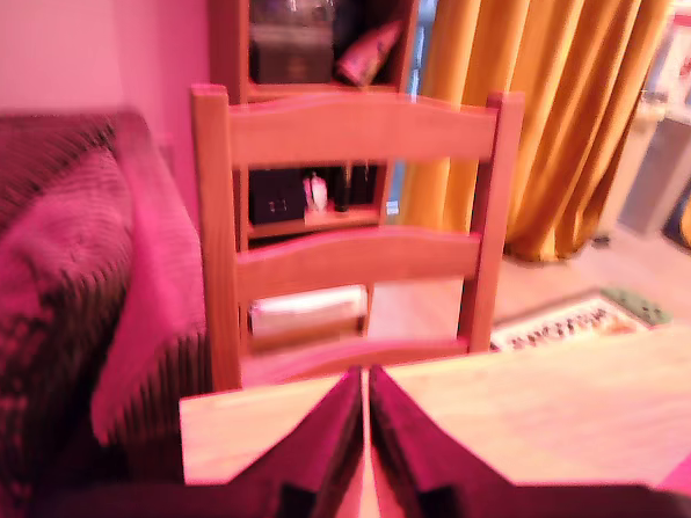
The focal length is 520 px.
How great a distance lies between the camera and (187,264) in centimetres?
74.7

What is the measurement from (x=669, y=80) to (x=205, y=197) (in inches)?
92.65

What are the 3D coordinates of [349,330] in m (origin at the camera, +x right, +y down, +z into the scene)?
(0.013, 0.225, 1.630)

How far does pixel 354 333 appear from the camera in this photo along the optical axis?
1.641 metres

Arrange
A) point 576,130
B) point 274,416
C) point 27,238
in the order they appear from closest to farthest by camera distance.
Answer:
point 274,416
point 27,238
point 576,130

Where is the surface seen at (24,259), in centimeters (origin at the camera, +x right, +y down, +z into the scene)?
(-40.7, 0.0, 66.8)

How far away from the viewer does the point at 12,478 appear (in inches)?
27.45

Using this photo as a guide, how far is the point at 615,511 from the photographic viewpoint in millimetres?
53

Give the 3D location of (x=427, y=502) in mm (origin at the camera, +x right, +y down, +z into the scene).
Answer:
(10, 29, 63)

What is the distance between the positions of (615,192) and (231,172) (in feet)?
7.397

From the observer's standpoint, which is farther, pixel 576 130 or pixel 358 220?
pixel 576 130

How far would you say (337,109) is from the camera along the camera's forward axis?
477 millimetres

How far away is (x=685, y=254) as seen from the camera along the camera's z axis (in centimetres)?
238.1

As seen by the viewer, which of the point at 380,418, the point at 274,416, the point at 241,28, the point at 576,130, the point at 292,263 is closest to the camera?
the point at 380,418

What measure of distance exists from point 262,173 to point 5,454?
30.68 inches

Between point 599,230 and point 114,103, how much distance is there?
2059mm

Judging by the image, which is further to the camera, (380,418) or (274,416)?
(274,416)

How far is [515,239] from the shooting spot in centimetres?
216.9

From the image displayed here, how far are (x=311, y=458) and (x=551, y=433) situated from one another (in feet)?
1.044

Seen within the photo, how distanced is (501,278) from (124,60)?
4.801 feet

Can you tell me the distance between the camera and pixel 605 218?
2.373m

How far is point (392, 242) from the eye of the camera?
0.552 metres

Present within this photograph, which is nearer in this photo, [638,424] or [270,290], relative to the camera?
[638,424]
